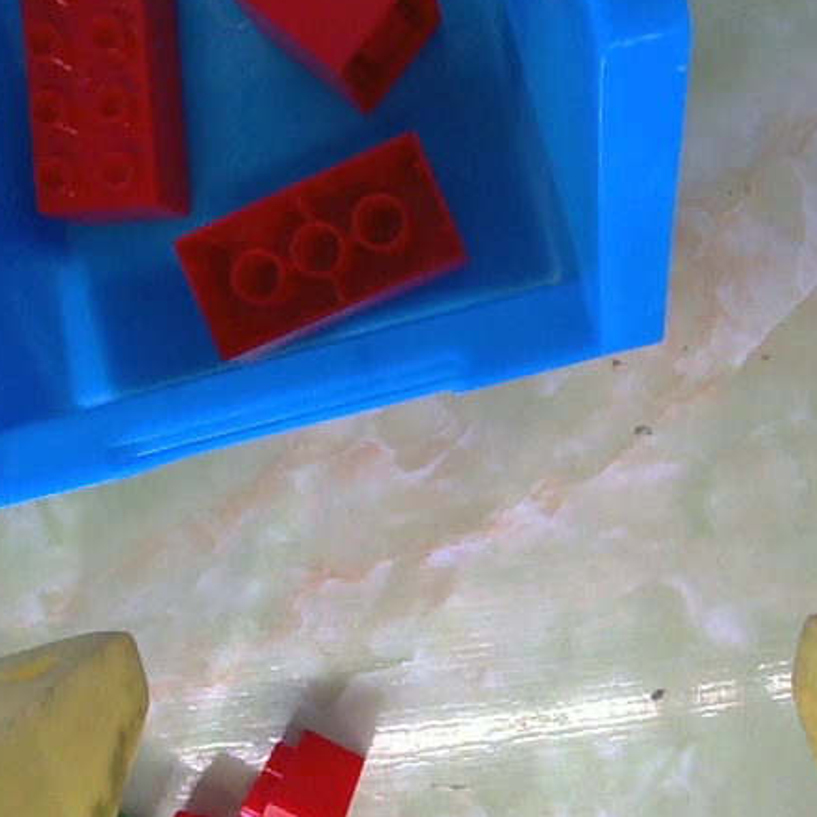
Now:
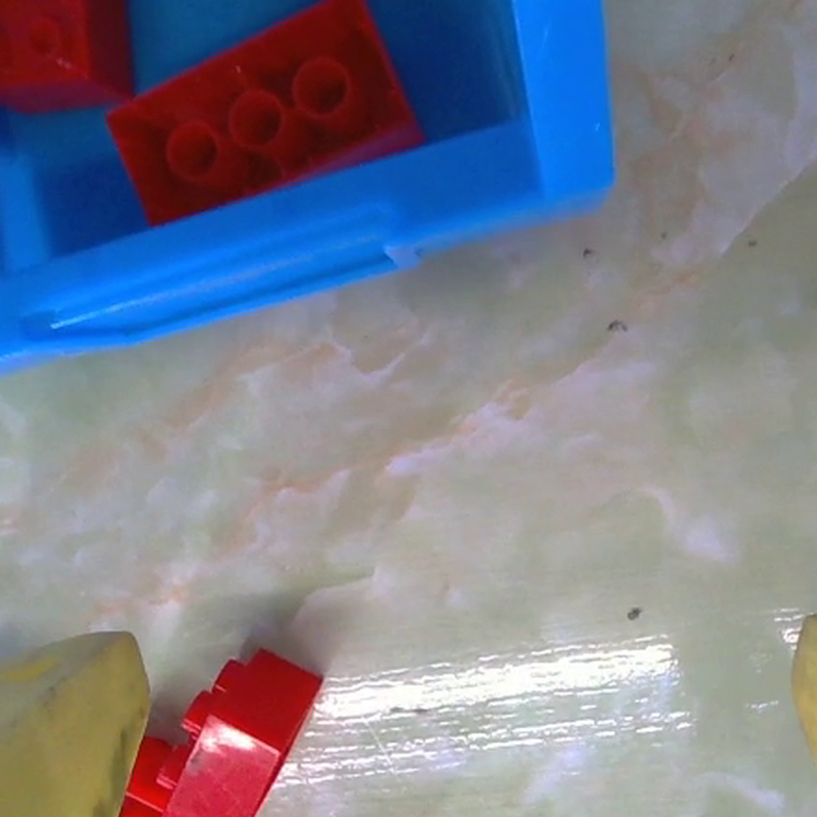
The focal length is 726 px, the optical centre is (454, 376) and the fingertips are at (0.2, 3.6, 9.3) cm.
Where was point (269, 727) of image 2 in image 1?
[316, 806]
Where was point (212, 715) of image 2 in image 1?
[265, 799]
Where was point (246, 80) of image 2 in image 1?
[307, 212]
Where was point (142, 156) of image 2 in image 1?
[207, 280]
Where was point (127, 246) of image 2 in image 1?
[209, 385]
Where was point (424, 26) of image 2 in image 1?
[467, 155]
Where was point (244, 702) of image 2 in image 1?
[292, 783]
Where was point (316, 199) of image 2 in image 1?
[392, 348]
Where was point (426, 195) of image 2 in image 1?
[492, 347]
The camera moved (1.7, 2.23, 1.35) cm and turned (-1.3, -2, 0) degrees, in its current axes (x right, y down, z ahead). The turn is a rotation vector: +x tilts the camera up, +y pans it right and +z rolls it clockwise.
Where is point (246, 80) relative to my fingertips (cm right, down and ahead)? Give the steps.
Same point in image 1: (307, 212)
Lens distortion: small
Corrected for the turn = (307, 212) rotated by (1.3, 2, 0) degrees = (332, 196)
Disparity in y = 196 − 80 = 116 px
Pixels from centre = 196 − 376 = -180 px
Depth = (focal length × move down − pixels from centre × move ahead) ÷ disparity = (726 × 2.23 − (-180) × 1.35) ÷ 116 = (1618.98 − (-243)) ÷ 116 = 1861.98 ÷ 116 = 16.1 cm
Right of the camera = (x − centre x) × depth ÷ focal length = (246 − 454) × 16.1 ÷ 726 = -4.6 cm
Down from the camera = (y − centre y) × depth ÷ focal length = (80 − 376) × 16.1 ÷ 726 = -6.6 cm
From the fingertips = (right, down, depth) − fingertips = (-4.6, -6.6, 16.1) − (0.2, 3.6, 9.3) = (-4.8, -10.2, 6.8) cm
Is that point where the fingertips would close? no
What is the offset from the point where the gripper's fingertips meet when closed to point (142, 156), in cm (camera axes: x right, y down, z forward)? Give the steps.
Same point in image 1: (207, 280)
Lens distortion: small
Corrected for the turn = (207, 280) rotated by (1.3, 2, 0) degrees = (234, 264)
Disparity in y = 264 − 156 = 108 px
Pixels from centre = 264 − 376 = -112 px
Depth = (focal length × move down − pixels from centre × move ahead) ÷ disparity = (726 × 2.23 − (-112) × 1.35) ÷ 108 = (1618.98 − (-151.2)) ÷ 108 = 1770.18 ÷ 108 = 16.4 cm
Right of the camera = (x − centre x) × depth ÷ focal length = (142 − 454) × 16.4 ÷ 726 = -7.0 cm
Down from the camera = (y − centre y) × depth ÷ focal length = (156 − 376) × 16.4 ÷ 726 = -5.0 cm
From the fingertips = (right, down, depth) − fingertips = (-7.0, -5.0, 16.4) − (0.2, 3.6, 9.3) = (-7.2, -8.6, 7.1) cm
Is that point where the fingertips would close? no
